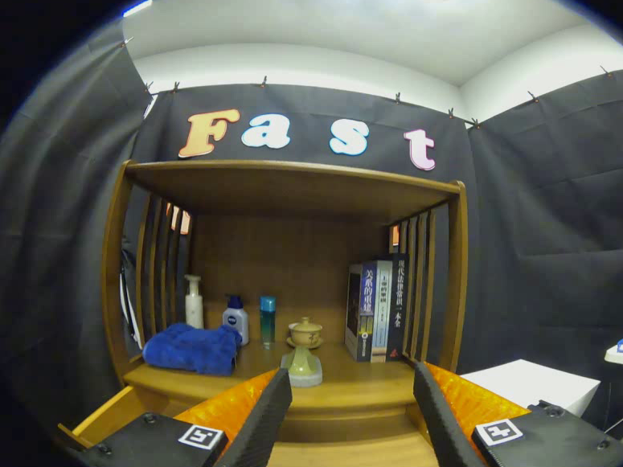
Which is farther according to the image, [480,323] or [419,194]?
[480,323]

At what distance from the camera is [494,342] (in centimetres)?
95.6

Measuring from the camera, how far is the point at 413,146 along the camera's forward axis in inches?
48.83

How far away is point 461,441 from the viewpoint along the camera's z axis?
4.7 cm

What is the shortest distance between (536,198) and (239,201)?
4.312 ft

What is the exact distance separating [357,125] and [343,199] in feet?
3.031

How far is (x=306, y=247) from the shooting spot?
69.4cm

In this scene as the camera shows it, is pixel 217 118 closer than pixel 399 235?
No

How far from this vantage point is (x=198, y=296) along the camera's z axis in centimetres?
58.6

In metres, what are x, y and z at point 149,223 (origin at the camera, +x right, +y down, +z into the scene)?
(-0.329, -0.033, 0.460)

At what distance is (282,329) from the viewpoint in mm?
646

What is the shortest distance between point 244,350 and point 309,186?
44.3 centimetres

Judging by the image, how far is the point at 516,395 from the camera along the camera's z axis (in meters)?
0.393

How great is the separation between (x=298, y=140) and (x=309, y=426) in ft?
3.951

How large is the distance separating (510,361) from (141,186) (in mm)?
1540

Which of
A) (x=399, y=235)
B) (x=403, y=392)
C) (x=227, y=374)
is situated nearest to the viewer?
(x=403, y=392)

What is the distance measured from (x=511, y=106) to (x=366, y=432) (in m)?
2.073

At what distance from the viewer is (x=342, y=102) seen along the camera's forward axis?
1252mm

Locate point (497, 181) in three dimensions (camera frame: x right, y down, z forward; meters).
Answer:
(1.001, -0.372, 1.167)

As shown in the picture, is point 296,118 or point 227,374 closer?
point 227,374

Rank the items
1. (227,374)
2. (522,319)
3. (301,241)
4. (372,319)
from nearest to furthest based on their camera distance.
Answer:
(227,374) → (372,319) → (301,241) → (522,319)

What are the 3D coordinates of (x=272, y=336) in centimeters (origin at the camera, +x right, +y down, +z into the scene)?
(-10.2, 27.8, 58.5)

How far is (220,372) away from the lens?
14.40 inches
